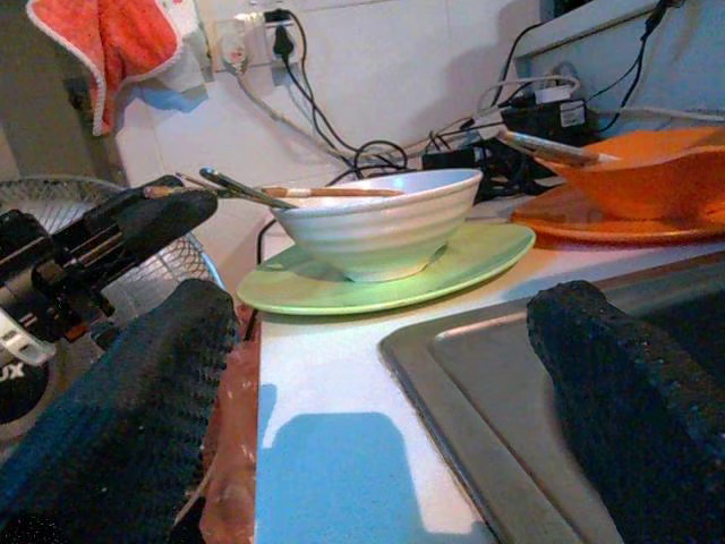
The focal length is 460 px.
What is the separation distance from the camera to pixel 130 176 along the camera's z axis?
0.800 meters

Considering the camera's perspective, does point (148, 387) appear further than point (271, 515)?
No

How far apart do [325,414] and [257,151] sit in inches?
27.87

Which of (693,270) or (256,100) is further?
(256,100)

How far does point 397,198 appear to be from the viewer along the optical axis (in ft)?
0.884

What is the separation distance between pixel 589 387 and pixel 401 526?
82 mm

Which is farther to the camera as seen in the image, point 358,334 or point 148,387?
point 358,334

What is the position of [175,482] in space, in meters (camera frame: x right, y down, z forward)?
(-0.031, 0.035, 0.073)

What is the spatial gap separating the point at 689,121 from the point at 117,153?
85.4cm

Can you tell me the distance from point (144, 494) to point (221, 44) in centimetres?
82.7

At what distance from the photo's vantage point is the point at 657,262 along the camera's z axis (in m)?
0.298

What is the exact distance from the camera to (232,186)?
0.966 feet

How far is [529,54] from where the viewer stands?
0.841 m

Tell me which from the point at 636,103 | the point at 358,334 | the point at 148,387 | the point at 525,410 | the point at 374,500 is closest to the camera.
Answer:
the point at 148,387

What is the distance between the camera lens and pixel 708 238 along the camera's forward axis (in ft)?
1.044

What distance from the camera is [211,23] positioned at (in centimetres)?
75.2

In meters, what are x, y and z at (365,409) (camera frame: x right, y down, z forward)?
(0.001, 0.063, 0.197)

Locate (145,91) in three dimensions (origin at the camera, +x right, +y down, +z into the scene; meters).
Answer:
(-0.371, -0.293, 0.770)

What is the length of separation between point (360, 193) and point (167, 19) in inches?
21.22

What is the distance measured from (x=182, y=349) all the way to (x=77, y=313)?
23.1cm

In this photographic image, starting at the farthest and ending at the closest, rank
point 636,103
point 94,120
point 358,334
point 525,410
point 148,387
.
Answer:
point 94,120
point 636,103
point 358,334
point 525,410
point 148,387

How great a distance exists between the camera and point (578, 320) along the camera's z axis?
8.5cm

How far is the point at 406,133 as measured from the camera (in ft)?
2.867
